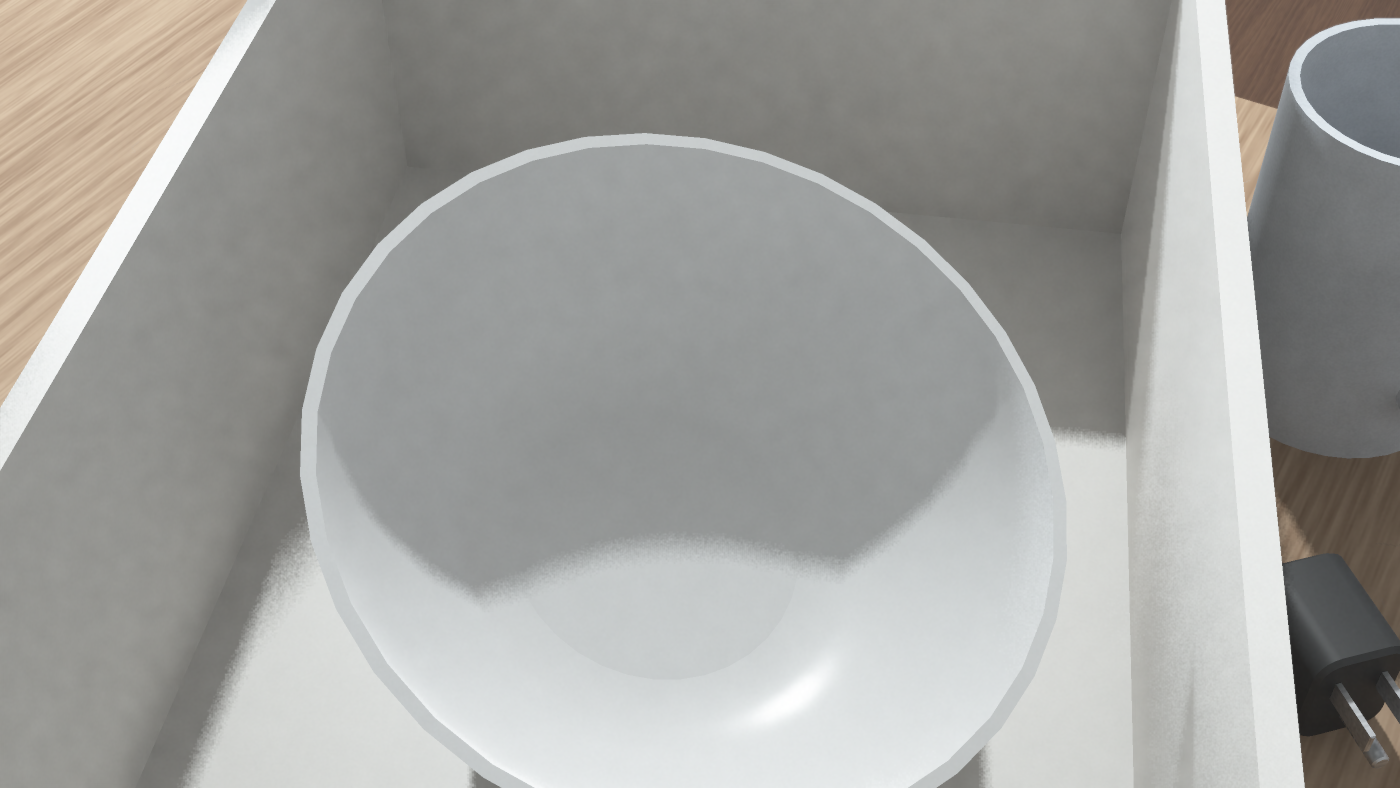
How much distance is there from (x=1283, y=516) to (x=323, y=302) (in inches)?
11.46

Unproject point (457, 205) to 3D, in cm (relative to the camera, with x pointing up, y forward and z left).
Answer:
(4.0, 37.6, 5.2)

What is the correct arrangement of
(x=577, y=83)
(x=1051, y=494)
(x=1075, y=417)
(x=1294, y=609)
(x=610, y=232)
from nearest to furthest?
1. (x=1051, y=494)
2. (x=610, y=232)
3. (x=1294, y=609)
4. (x=1075, y=417)
5. (x=577, y=83)

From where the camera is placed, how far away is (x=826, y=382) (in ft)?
1.359

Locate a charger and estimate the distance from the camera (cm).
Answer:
(1339, 652), 42.7 cm

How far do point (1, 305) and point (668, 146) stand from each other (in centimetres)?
27.8

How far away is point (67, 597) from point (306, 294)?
0.155 metres

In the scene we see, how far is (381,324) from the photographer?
0.368 m

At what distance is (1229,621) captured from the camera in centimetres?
34.0

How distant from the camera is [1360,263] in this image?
1.534 feet

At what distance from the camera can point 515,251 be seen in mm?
394

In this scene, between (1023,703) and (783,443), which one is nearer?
(783,443)

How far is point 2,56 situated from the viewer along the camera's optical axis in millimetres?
664

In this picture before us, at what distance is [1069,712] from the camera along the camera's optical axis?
0.450 meters

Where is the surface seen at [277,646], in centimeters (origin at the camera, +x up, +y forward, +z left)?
(-6.7, 46.6, 11.2)

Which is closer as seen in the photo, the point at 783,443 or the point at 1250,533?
the point at 1250,533

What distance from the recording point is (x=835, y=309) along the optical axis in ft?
1.350

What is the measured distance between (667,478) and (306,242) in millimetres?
170
